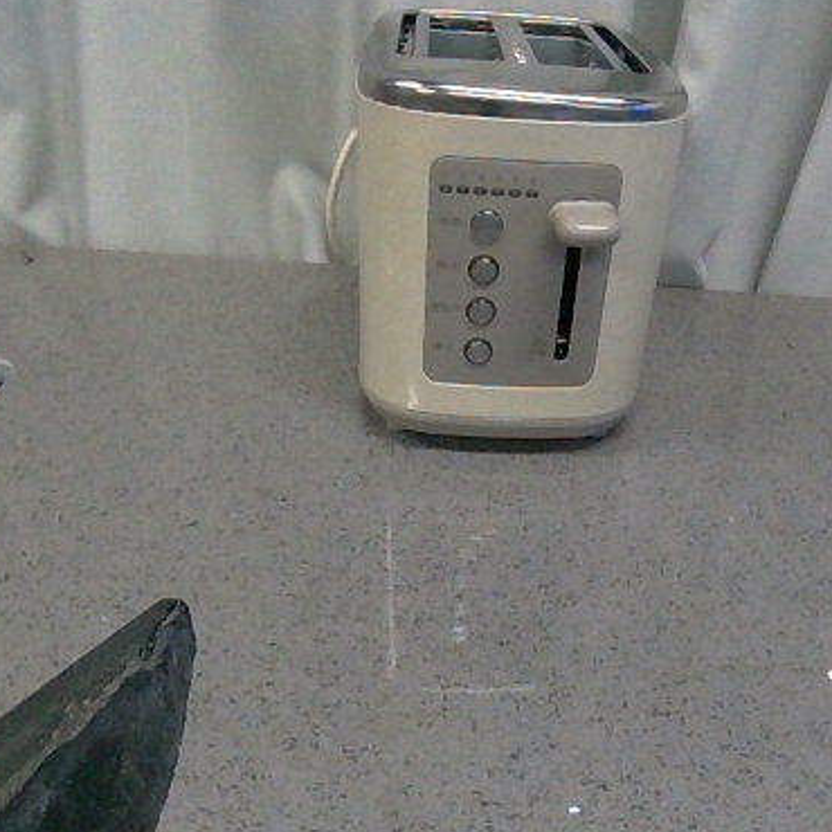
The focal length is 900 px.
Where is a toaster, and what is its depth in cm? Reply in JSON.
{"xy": [522, 133], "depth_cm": 38.8}
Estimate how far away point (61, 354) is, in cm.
55.9
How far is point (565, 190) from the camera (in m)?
0.401
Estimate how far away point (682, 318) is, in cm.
66.5
